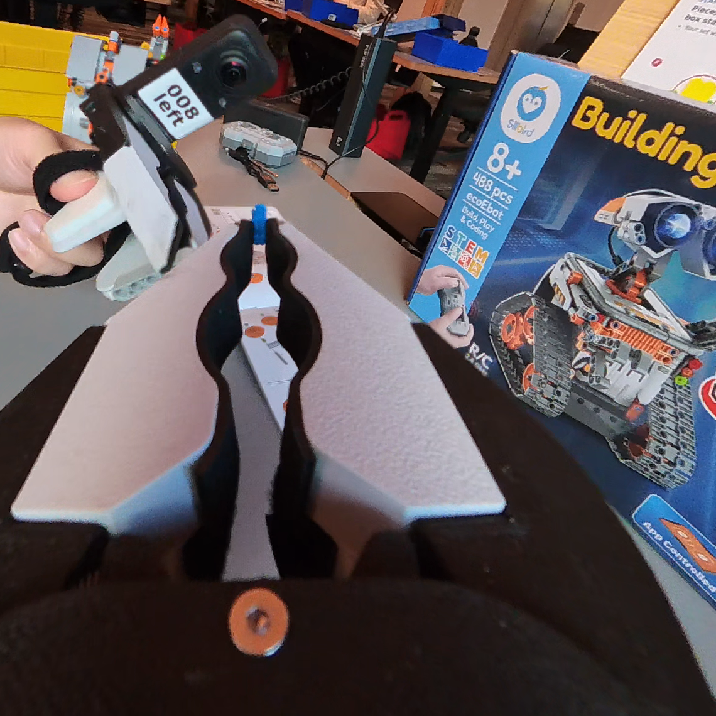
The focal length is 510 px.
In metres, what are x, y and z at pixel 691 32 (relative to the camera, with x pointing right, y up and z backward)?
(0.243, 0.244, -0.389)

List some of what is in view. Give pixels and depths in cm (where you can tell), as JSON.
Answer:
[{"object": "blue toy-robot box", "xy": [683, 320], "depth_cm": 31.0}, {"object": "cable", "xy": [255, 165]}]

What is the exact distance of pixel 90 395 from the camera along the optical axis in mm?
76

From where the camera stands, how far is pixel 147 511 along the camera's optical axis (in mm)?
66

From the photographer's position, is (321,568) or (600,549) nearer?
(600,549)

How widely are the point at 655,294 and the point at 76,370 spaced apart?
319 mm

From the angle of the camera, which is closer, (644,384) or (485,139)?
(644,384)

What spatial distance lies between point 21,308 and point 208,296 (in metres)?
0.300

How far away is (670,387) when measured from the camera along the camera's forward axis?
32.3 cm

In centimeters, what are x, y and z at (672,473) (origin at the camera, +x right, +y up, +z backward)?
(16.8, -5.9, -33.3)

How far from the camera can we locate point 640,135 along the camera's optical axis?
30.3 centimetres

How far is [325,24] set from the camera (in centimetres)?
258.0

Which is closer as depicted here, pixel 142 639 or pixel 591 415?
pixel 142 639

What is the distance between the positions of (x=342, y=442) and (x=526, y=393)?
0.343 meters

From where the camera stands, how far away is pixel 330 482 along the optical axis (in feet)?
0.240

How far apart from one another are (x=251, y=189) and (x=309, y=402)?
1.829 feet

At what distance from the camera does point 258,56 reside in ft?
0.843

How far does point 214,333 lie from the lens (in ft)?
0.315
